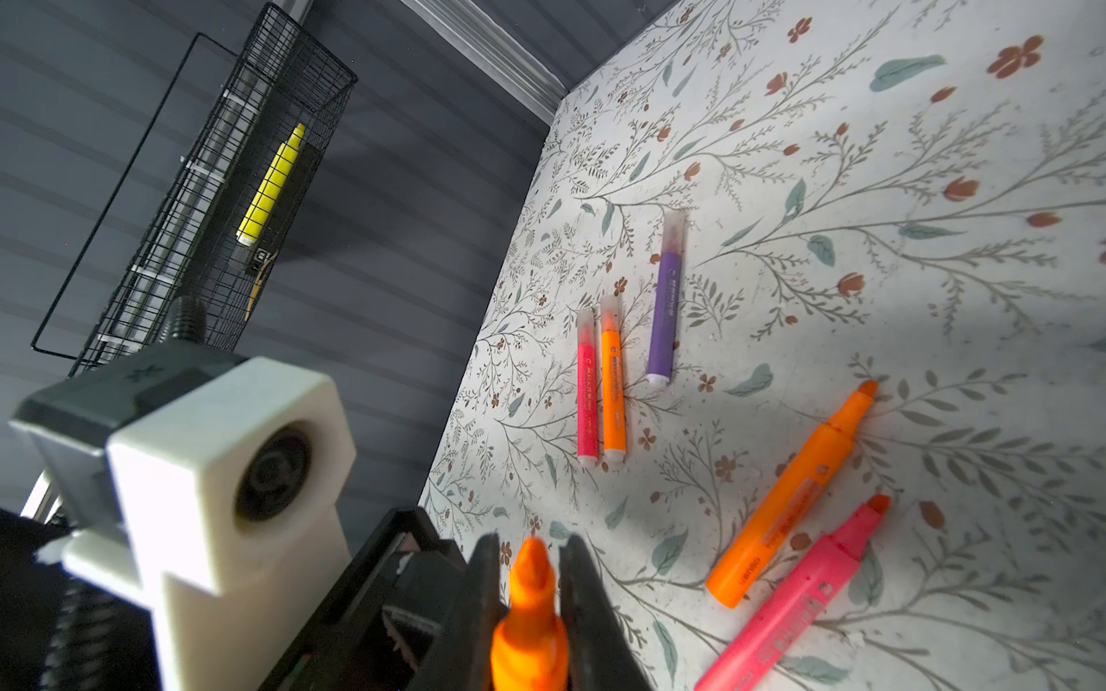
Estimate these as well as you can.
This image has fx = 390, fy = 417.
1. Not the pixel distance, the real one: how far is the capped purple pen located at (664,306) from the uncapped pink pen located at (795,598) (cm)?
About 17.1cm apart.
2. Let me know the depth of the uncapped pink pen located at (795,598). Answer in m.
Roughly 0.162m.
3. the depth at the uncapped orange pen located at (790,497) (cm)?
Roughly 17.6cm.
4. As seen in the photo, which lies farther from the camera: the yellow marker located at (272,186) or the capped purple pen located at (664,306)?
The more distant is the yellow marker.
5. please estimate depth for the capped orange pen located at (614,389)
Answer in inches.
The camera is 11.6in from the capped orange pen located at (614,389).
